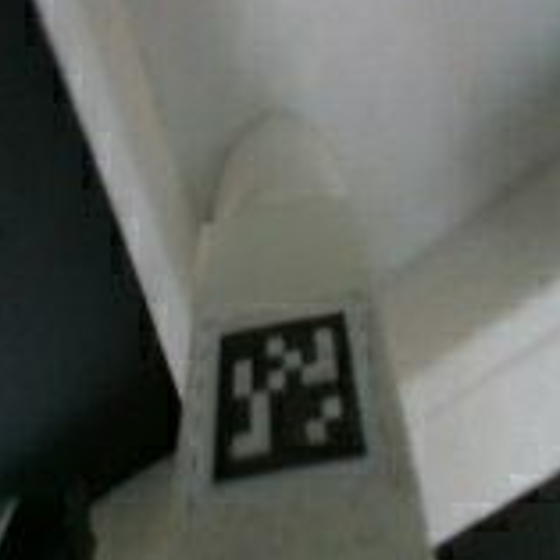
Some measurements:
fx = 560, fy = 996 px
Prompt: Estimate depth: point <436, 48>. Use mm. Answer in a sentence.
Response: From the viewpoint of this photo, point <436, 48> is 131 mm away.

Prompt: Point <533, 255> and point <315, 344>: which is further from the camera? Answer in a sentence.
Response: From the camera's viewpoint, the farther of point <533, 255> and point <315, 344> is point <533, 255>.

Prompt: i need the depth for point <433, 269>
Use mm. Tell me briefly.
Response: In camera coordinates, point <433, 269> has a depth of 140 mm.

